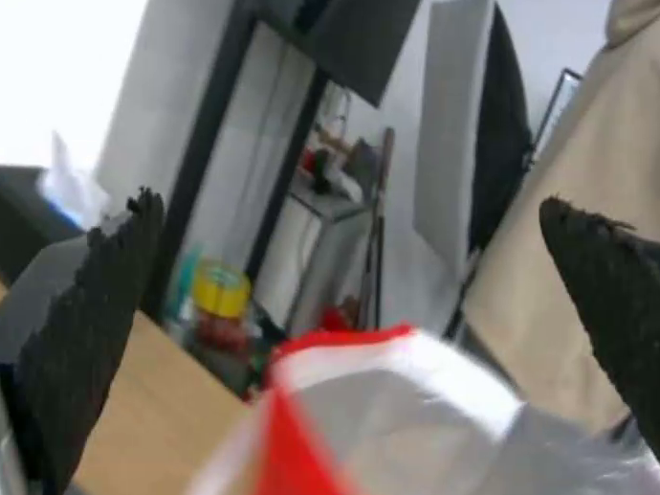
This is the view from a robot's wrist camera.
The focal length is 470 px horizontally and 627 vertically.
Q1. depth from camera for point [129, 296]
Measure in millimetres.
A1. 106

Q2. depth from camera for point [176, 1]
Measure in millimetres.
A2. 765

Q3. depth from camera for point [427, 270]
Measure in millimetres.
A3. 2705

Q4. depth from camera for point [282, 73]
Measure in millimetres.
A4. 1161

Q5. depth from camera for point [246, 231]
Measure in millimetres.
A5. 1335

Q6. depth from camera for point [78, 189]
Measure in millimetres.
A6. 617

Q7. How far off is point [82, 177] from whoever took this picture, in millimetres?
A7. 623

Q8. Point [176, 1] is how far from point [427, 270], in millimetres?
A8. 2146

